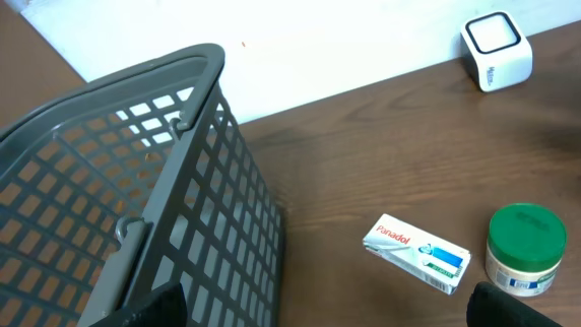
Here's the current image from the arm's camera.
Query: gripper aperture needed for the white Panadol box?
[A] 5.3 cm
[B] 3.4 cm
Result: A
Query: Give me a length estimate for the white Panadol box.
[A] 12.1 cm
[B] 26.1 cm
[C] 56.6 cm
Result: A
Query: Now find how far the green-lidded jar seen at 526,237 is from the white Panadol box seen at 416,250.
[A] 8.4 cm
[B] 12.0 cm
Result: B
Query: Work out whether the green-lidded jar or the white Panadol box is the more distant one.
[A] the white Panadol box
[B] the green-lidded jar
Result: A
